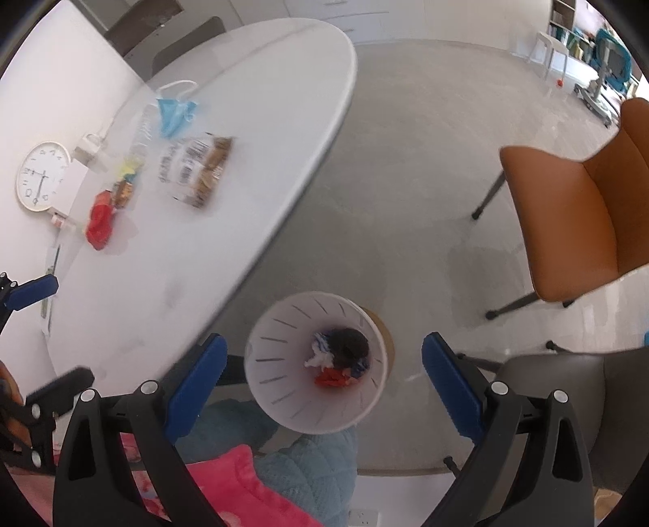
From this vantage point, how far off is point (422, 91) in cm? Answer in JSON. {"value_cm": 116.0}
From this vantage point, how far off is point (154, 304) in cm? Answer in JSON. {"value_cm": 24.1}
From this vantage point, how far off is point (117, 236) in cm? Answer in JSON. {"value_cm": 31.1}
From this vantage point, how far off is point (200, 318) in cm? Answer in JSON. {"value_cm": 21.8}
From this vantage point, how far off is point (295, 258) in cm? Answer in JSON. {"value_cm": 104.2}
